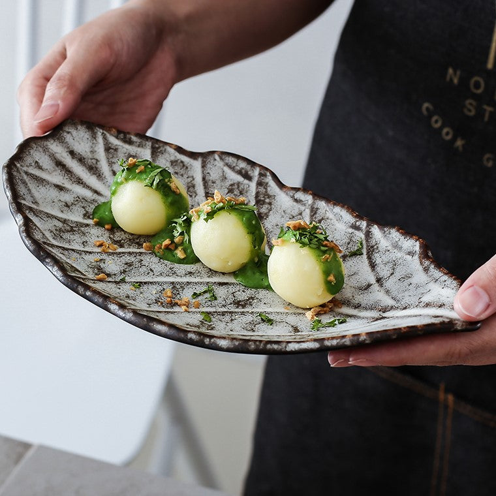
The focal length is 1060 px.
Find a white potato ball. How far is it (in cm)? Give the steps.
Location: (297, 275)
Edges: (275, 246), (319, 304)
Apparent size = √((319 - 275)² + (304 - 246)²) = 73 px
Actual size ≈ 4.3 cm
Depth = focal length · actual size / apparent size = 1060 · 4.3 / 73 = 62.4 cm
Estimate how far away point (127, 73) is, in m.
0.792
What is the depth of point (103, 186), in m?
0.711
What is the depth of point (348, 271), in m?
0.647
